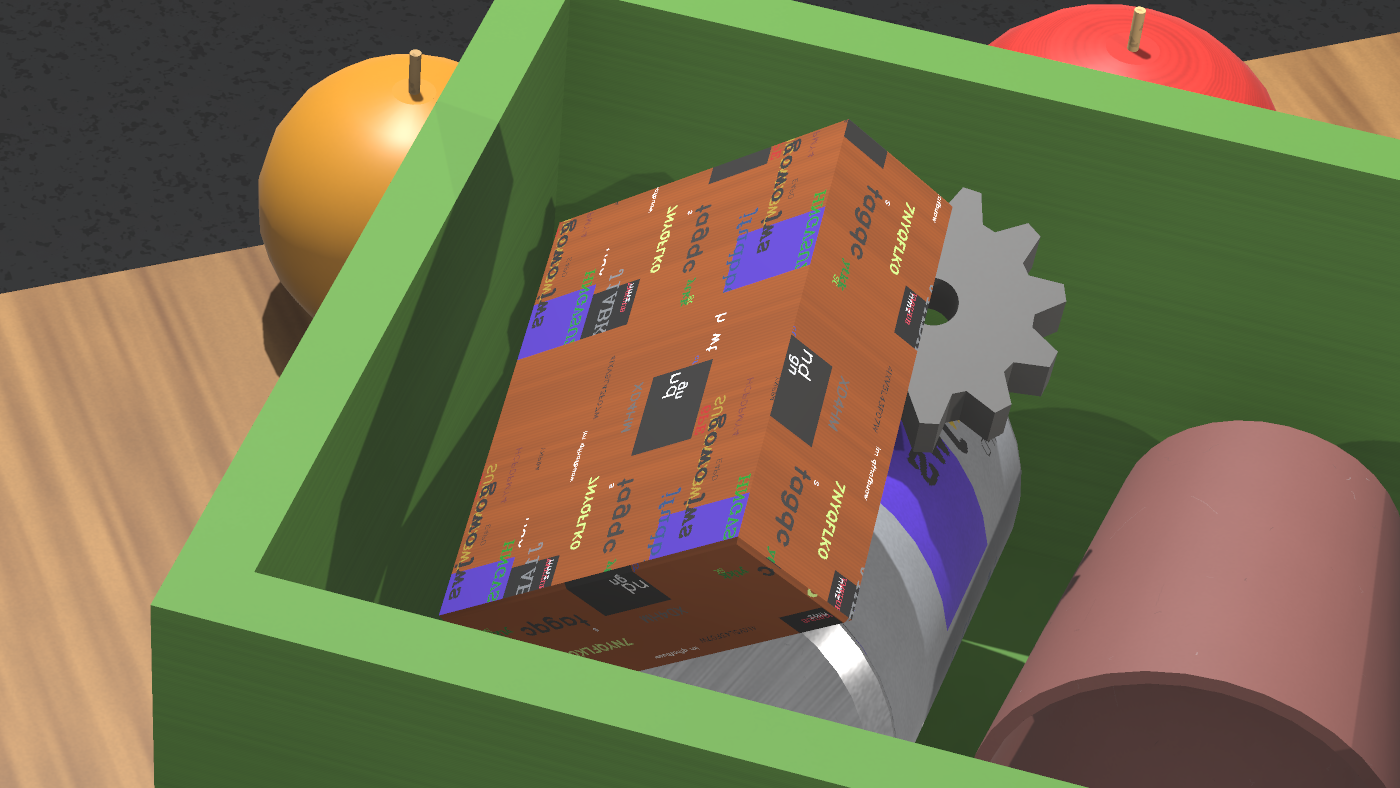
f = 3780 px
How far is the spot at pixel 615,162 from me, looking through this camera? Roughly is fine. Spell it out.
seventy-seven centimetres
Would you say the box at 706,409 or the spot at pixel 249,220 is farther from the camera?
the spot at pixel 249,220
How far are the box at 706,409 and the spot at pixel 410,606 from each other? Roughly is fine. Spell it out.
thirteen centimetres
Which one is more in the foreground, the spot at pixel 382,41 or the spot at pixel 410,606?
the spot at pixel 410,606
